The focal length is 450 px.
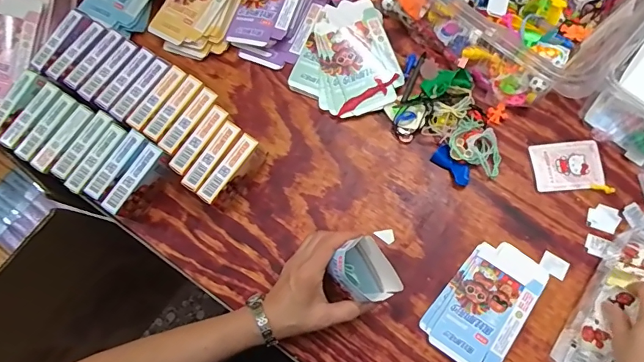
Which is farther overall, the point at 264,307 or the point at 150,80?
the point at 150,80

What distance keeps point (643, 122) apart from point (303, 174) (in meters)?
0.400

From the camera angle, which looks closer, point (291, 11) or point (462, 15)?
point (462, 15)

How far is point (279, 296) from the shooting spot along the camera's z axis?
1.578 feet

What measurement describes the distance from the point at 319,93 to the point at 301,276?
261 mm

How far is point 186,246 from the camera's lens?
1.890 ft

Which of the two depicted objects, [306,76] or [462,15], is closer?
[462,15]

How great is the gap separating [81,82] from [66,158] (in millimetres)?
100

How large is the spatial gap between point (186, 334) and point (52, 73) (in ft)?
1.239

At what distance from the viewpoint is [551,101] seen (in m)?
0.607

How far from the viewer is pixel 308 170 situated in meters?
0.596

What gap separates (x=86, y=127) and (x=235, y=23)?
0.242 m

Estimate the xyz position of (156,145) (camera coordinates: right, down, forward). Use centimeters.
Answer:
(-19.8, -4.2, 54.5)

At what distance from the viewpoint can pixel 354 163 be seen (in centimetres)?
59.3

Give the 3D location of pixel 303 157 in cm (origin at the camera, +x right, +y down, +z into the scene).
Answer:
(-2.5, -3.1, 60.1)

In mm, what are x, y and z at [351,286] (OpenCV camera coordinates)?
(31, 112, 477)

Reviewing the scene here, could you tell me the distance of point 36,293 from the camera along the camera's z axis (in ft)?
2.137

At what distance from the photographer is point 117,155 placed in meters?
0.542

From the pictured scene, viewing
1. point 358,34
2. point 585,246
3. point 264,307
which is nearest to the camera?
point 264,307

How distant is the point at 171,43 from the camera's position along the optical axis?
644mm

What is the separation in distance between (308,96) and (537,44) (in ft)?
1.018

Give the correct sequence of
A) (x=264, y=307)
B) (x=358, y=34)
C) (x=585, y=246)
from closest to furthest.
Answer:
(x=264, y=307)
(x=585, y=246)
(x=358, y=34)

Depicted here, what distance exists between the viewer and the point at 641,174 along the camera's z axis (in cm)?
56.8
